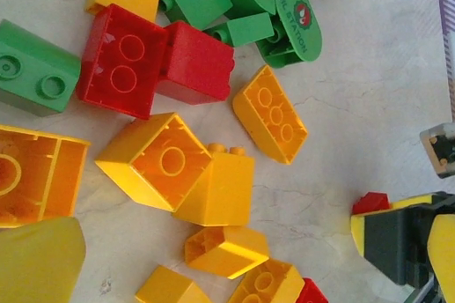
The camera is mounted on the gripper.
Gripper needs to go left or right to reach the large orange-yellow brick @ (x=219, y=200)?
Left.
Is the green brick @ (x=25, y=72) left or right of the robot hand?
Left.
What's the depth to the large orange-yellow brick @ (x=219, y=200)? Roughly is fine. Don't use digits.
Eighteen centimetres.
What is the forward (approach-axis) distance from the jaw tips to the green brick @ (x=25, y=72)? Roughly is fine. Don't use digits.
Five centimetres.
